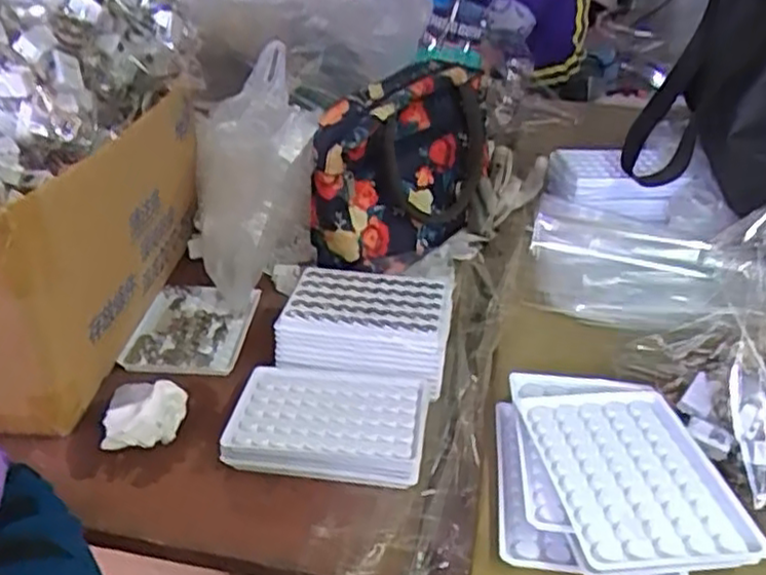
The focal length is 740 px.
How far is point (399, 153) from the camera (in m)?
0.655
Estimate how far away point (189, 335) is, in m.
0.629
